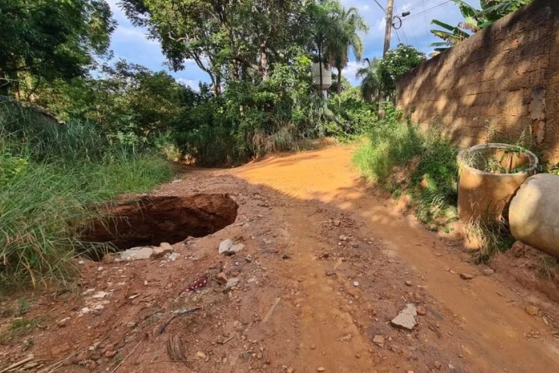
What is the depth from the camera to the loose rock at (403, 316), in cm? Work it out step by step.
Edge pixels: (410, 303), (410, 330)
Physical size across the line of sight ≈ 20.3 cm
Apparent size = 330 - 303 = 27 px
Focal length ≈ 290 px
Distance from the camera = focal length · physical size / apparent size = 290 · 20.3 / 27 = 218.0 cm
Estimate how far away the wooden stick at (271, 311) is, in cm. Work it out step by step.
Edge pixels: (279, 297), (263, 322)
Physical size across the line of sight ≈ 22.9 cm
Apparent size = √((279 - 263)² + (322 - 297)²) = 30 px
Distance from the camera = focal length · physical size / apparent size = 290 · 22.9 / 30 = 221.4 cm
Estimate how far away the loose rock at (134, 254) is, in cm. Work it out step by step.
Edge pixels: (119, 256), (153, 252)
Physical size across the line of sight ≈ 37.7 cm
Apparent size = √((153 - 119)² + (256 - 252)²) = 34 px
Distance from the camera = focal length · physical size / apparent size = 290 · 37.7 / 34 = 321.6 cm
